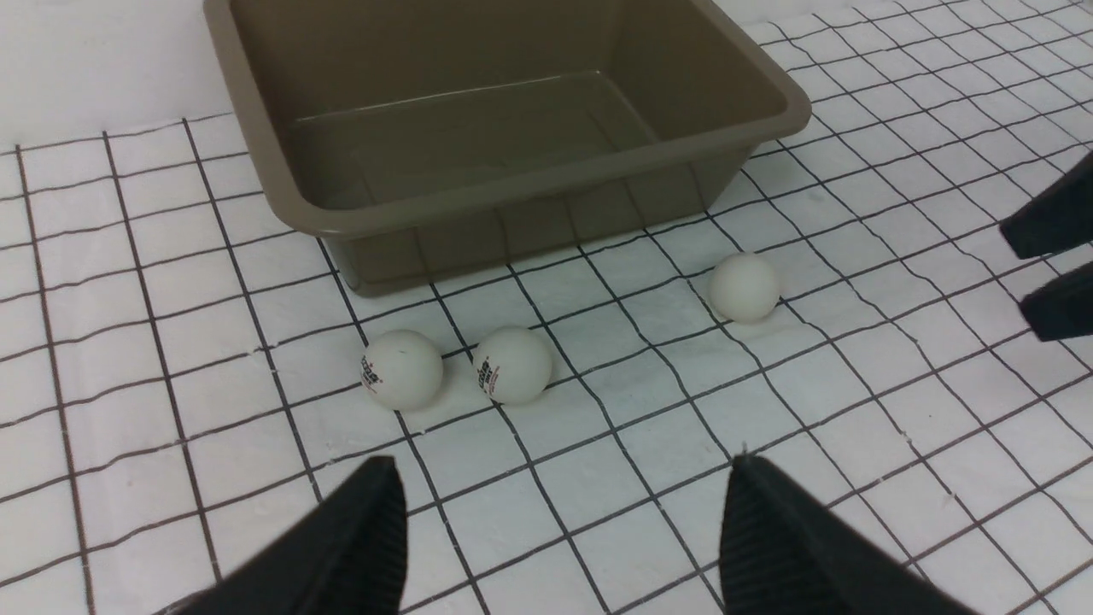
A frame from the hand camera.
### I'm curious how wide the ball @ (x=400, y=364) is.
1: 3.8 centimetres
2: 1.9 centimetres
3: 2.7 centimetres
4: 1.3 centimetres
1

